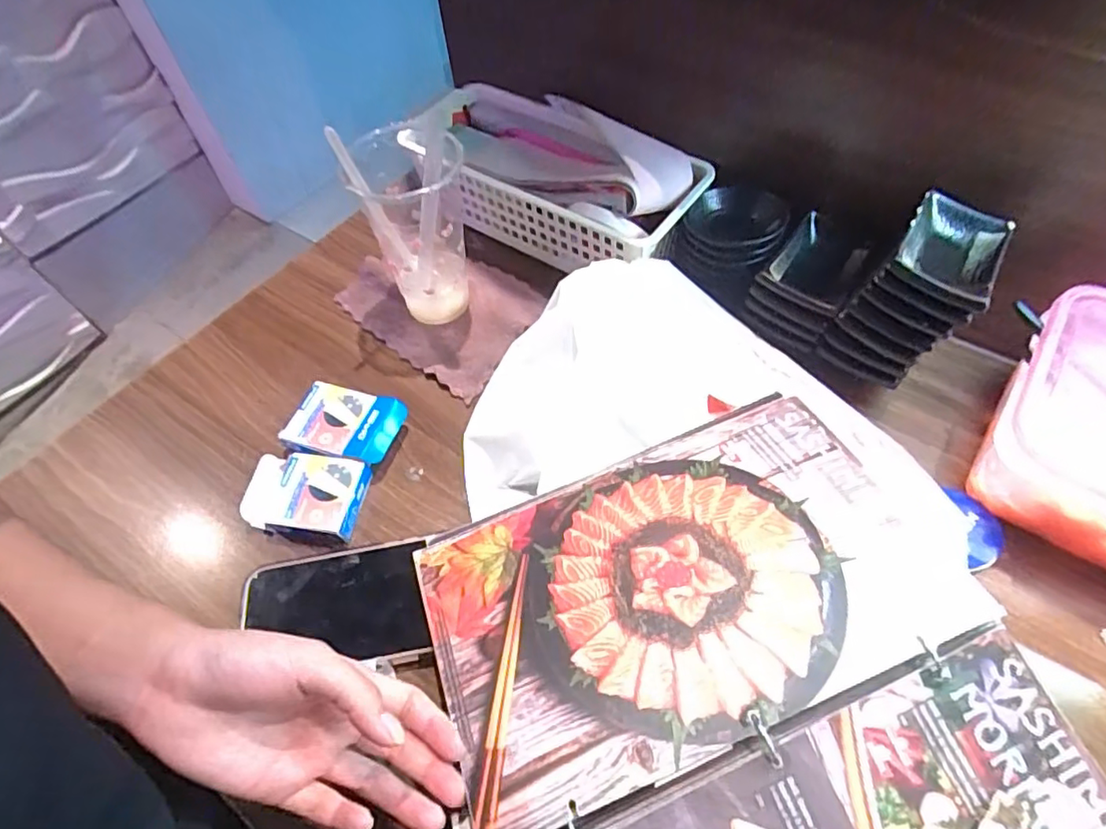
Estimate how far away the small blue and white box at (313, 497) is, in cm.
45.6
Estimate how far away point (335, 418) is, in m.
0.472
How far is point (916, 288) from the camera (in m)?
0.429
